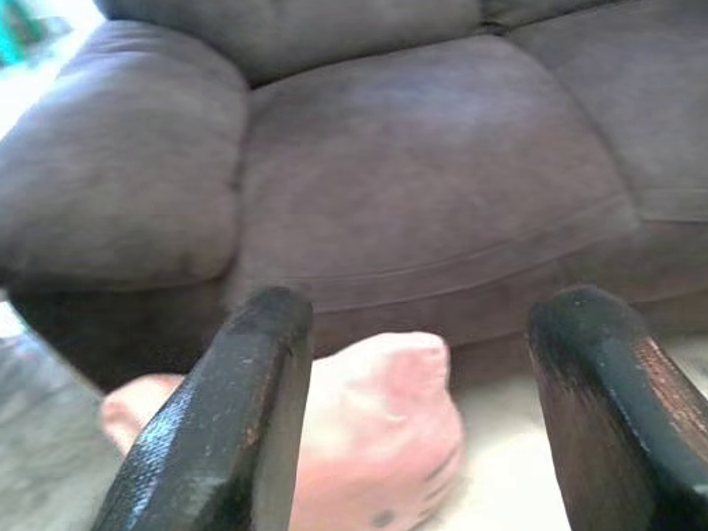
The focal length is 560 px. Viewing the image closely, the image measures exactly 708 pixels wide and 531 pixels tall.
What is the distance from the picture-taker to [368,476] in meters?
0.609

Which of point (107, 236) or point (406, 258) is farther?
point (406, 258)

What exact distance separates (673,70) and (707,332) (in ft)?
1.445

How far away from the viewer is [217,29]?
87.9 cm

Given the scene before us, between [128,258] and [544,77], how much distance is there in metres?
0.580

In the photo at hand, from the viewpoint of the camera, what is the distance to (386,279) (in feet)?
1.968

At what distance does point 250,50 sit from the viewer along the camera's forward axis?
0.889 m

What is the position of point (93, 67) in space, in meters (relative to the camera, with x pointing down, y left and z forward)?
(-0.259, 0.340, 0.752)

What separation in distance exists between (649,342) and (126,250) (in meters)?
0.511

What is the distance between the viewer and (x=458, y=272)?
0.606 meters

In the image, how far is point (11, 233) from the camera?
0.508 m

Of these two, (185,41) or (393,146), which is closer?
(393,146)

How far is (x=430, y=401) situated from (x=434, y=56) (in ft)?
1.678

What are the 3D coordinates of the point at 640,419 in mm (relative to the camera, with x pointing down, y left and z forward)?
(17, -32, 60)

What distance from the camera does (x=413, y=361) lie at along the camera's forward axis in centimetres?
59.4

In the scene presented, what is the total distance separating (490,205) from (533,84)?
0.781 ft

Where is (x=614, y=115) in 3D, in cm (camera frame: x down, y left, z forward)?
(-18.6, -32.2, 67.8)

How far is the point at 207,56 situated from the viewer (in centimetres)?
86.0

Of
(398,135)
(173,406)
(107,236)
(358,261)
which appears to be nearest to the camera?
(173,406)

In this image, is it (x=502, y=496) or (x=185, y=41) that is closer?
(x=502, y=496)

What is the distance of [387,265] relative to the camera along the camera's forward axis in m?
0.598

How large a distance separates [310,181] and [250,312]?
576 mm

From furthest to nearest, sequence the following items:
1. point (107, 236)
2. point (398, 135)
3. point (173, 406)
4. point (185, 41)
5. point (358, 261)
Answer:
point (185, 41) > point (398, 135) > point (358, 261) > point (107, 236) > point (173, 406)
